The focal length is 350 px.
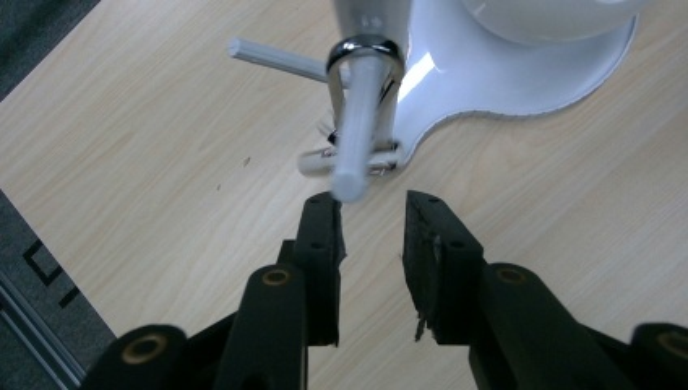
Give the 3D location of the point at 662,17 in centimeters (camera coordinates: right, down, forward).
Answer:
(24.5, -13.7, 27.0)

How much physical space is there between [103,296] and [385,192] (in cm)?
26.3

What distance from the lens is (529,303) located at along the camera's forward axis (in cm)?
6.3

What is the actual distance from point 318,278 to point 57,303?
1394mm

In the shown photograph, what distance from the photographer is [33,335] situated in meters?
1.10

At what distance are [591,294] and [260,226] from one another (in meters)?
0.27

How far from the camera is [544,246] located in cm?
27.1

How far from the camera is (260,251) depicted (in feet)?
0.96

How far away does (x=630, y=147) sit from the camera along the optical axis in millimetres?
268

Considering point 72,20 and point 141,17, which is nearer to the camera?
point 141,17

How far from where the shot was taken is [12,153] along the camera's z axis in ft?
1.06

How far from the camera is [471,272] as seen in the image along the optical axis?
7.5 cm

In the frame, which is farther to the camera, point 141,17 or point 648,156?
point 141,17

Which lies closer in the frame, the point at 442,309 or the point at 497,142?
the point at 442,309

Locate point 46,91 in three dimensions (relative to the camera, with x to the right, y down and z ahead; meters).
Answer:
(-0.274, -0.095, 0.322)

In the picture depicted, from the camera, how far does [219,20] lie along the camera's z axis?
307 millimetres

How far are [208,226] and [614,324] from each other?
329mm

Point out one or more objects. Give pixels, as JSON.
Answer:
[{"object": "white peg", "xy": [354, 129]}, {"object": "shiny metal ring", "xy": [365, 49]}]
